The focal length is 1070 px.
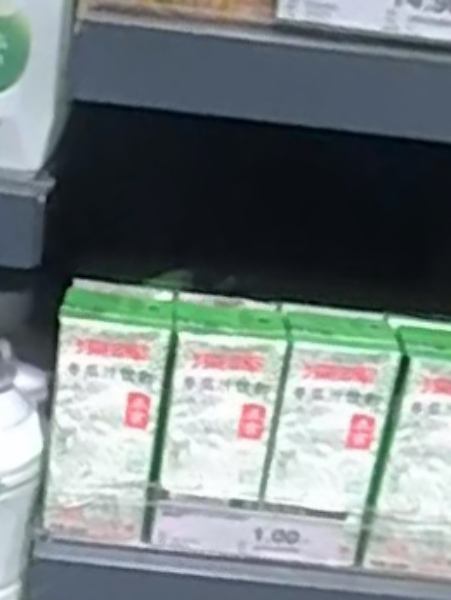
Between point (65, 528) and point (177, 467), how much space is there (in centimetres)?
7.0

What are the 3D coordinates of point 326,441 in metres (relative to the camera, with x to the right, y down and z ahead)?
(0.052, 0.073, 0.564)

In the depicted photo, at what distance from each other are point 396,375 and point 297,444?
0.063 metres

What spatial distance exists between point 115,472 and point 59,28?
0.758 feet

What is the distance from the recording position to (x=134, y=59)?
464 millimetres

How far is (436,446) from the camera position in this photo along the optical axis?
1.871 ft

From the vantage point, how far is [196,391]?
54.5 cm

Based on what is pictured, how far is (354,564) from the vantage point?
23.32 inches

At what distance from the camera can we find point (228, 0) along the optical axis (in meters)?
0.482

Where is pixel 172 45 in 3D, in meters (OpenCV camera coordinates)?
(-0.023, -0.111, 0.466)

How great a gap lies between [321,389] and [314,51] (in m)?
0.172

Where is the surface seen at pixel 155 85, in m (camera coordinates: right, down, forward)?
(-0.032, -0.096, 0.476)

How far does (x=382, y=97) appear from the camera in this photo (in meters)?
0.497

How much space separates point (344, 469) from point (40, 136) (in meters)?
0.235

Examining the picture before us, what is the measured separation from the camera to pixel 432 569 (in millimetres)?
596

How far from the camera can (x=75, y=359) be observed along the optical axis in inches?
21.05

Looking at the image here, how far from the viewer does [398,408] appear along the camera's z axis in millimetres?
558
